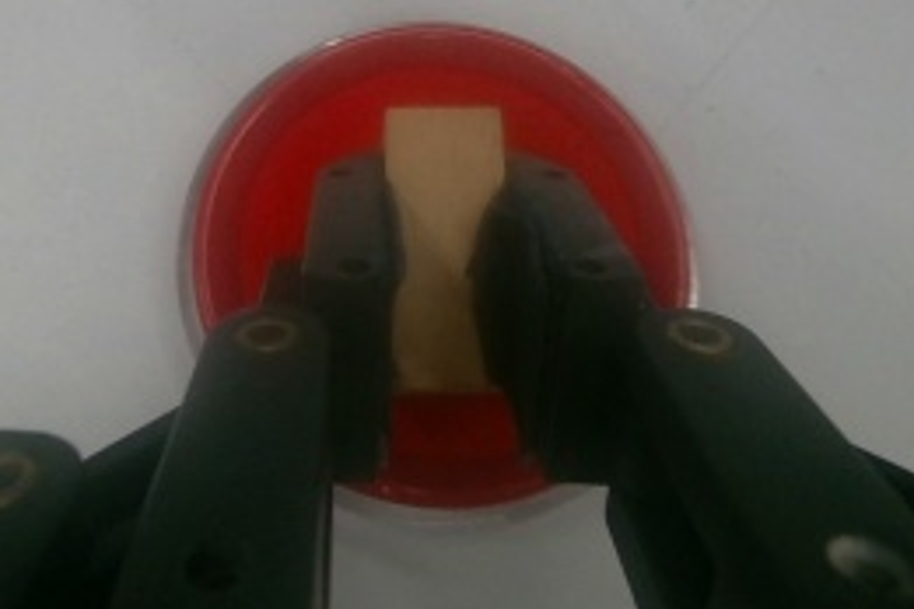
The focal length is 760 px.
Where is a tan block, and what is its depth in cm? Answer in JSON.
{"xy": [442, 236], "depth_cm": 9.3}
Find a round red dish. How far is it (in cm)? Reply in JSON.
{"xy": [250, 197], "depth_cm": 11.9}
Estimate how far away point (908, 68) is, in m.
0.147
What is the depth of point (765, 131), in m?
0.141
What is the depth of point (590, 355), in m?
0.074
